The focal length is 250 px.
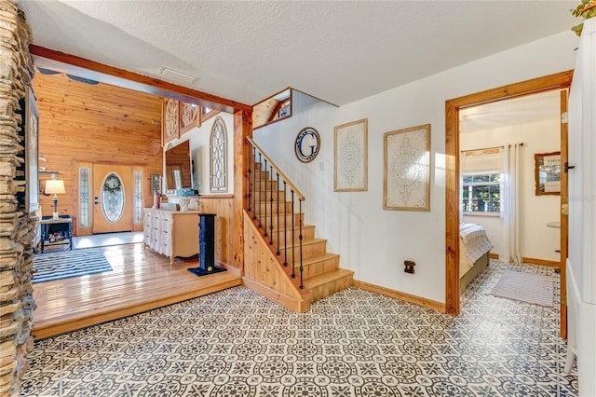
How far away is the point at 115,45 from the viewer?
2.10 meters

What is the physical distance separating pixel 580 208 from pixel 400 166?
179cm

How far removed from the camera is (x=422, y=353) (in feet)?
6.33

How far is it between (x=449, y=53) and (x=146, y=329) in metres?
3.68

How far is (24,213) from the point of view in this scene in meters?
1.84

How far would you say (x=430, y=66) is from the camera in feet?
8.27

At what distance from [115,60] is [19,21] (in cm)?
66

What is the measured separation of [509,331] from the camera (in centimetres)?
226

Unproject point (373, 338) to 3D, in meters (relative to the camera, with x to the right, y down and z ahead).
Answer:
(0.64, 1.17, 2.14)

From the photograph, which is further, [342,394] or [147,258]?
[147,258]

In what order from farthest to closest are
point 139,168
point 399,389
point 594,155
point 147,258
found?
point 139,168, point 147,258, point 399,389, point 594,155

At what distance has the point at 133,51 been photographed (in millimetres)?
2203

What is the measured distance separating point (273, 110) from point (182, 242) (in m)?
2.98

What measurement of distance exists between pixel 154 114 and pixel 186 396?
8729mm

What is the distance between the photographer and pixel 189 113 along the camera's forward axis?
5.45 metres

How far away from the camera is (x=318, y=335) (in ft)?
7.22

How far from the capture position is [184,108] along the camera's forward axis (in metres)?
5.71

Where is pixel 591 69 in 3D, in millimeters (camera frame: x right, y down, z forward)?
(1274, -559, 1105)

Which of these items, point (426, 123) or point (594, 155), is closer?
point (594, 155)

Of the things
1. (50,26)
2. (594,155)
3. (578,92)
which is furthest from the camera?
(50,26)

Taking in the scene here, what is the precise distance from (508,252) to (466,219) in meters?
1.03

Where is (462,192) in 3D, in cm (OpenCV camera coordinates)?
(371, -14, 575)
